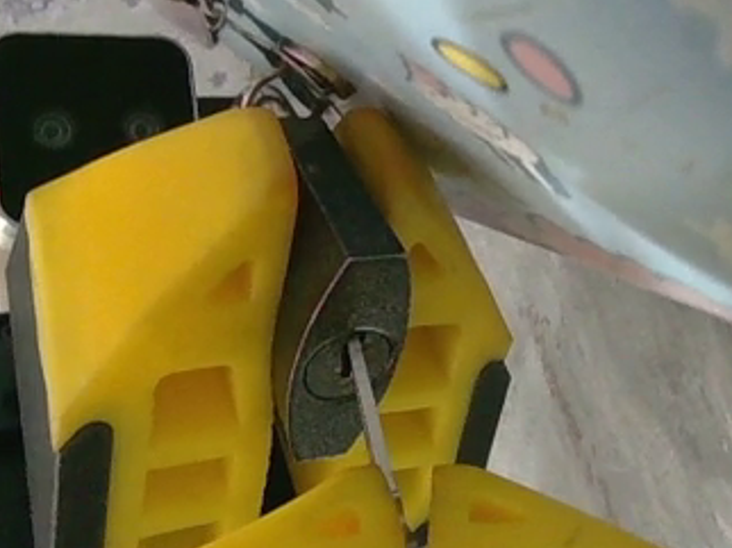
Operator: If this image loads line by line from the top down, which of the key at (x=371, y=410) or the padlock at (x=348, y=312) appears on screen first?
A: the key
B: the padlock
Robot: B
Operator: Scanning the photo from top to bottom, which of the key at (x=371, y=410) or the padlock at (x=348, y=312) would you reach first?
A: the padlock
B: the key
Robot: A
